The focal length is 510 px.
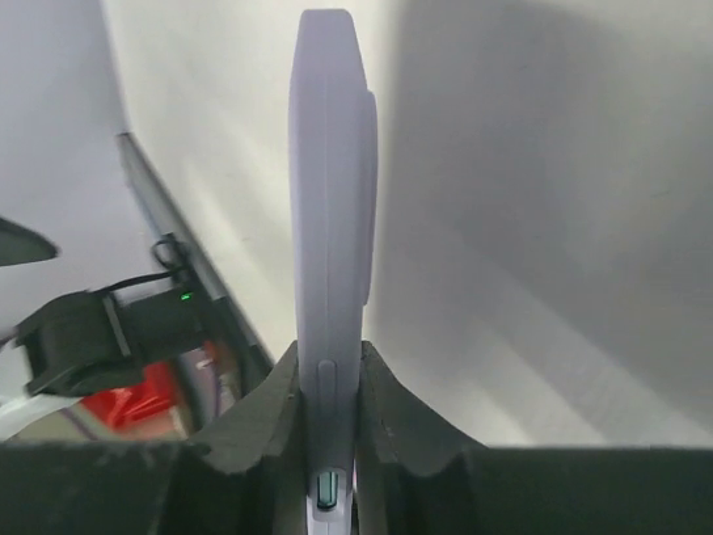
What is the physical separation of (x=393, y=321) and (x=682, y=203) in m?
0.114

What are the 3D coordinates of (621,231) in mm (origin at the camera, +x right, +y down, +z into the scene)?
(54, -7, 105)

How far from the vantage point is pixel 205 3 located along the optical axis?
0.266m

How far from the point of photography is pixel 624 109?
98 mm

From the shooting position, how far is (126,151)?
62.9cm

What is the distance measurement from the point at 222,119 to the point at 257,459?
26.3 cm

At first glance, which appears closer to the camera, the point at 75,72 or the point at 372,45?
the point at 372,45

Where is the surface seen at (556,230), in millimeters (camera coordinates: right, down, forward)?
(46, -8, 119)

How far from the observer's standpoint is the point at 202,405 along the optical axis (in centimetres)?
70.3

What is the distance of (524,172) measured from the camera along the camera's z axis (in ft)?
0.401

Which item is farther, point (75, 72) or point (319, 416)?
point (75, 72)

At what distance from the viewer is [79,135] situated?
0.645 metres

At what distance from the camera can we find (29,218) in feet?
2.194

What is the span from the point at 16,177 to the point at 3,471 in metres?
0.736

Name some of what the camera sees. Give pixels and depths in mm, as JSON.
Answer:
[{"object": "phone", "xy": [333, 165], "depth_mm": 78}]

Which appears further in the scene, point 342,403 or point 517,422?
point 517,422

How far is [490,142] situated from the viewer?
0.422ft

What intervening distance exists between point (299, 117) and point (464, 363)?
111 millimetres
